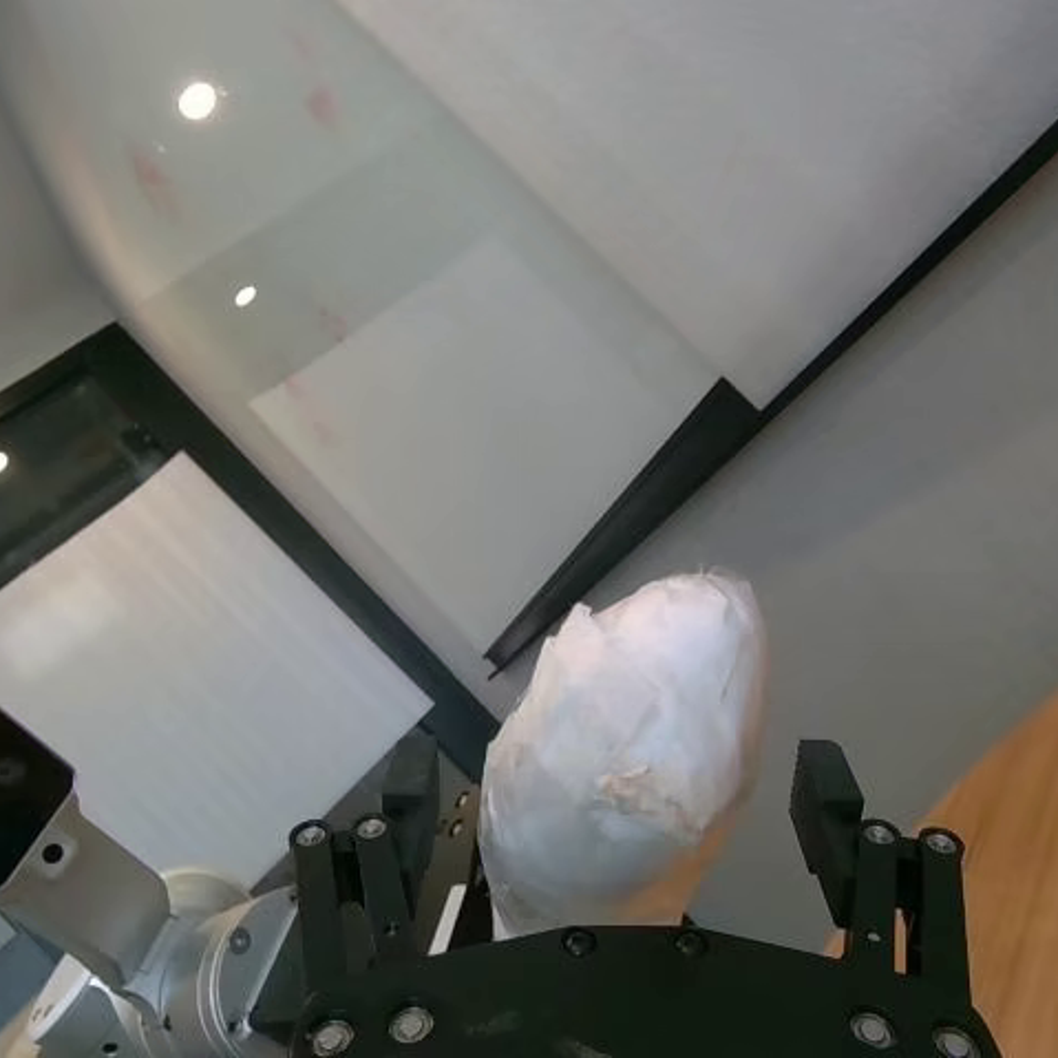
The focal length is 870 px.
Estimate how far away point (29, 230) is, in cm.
208.0
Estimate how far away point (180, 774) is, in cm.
213.5
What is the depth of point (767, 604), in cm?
95.0
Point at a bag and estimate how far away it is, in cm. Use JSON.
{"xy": [626, 752], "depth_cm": 12.5}
